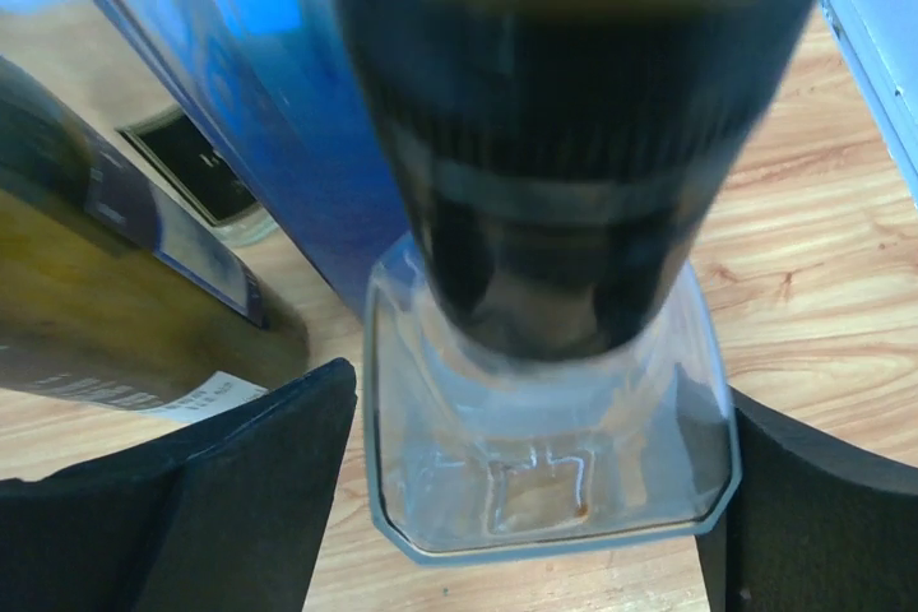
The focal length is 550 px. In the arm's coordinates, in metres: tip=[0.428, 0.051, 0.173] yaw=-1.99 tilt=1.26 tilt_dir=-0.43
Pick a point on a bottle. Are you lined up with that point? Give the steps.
Bottle: pixel (144, 325)
Going straight down, the gripper lands at: (511, 448)
Gap right in the image ≈ -0.109 m
Gap up in the image ≈ 0.016 m
Image right, in the arm's axes = (cos(yaw), sin(yaw)) = (cos(-1.99), sin(-1.99)) = (-0.407, -0.913)
Image up, in the arm's axes = (-sin(yaw), cos(yaw)) = (0.913, -0.407)
Move = gap right × image right + gap up × image up = -0.109 × (-0.407, -0.913) + 0.016 × (0.913, -0.407) = (0.059, 0.093) m
Goal = tip + move = (0.428, 0.051) + (0.059, 0.093) = (0.487, 0.144) m
Distance to move = √(0.059² + 0.093²) = 0.110 m
Lined up (within 0.02 m)? 0.110 ≥ 0.02, so no
